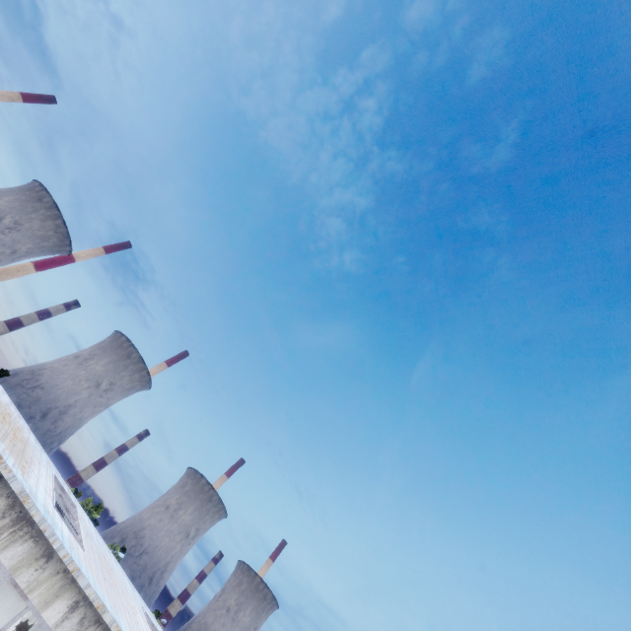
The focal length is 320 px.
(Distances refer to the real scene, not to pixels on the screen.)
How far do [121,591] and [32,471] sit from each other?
6.82 metres

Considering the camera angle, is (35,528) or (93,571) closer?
(35,528)

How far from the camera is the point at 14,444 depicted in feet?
34.5

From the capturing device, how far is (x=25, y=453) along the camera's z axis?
36.9 ft

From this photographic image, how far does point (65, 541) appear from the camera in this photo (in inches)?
372

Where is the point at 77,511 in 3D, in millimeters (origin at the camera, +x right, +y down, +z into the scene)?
(-10459, 8597, 13859)

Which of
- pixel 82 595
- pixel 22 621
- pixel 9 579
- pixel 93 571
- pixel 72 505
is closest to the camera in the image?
pixel 9 579

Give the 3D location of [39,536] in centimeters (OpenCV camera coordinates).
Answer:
(-787, 632, 901)

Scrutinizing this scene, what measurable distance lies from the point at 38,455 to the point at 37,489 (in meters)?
4.60

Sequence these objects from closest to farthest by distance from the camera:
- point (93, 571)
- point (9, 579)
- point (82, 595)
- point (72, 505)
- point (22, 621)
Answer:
point (9, 579) → point (82, 595) → point (93, 571) → point (72, 505) → point (22, 621)

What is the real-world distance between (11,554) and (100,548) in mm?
6878

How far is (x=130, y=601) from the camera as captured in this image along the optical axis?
1351cm

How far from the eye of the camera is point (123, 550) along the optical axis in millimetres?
55094

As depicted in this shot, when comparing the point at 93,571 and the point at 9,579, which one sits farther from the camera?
the point at 93,571

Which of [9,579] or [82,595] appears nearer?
[9,579]

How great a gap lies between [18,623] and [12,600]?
143cm

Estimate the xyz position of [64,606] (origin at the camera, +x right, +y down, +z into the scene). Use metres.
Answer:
(-7.24, 8.41, 9.11)

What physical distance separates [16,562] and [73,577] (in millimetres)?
1607

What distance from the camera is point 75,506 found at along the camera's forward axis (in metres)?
14.2

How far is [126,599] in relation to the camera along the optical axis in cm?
1296

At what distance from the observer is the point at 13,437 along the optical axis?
1095 centimetres

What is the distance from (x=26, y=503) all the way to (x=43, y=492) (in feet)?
7.34

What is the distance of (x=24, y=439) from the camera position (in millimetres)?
12469
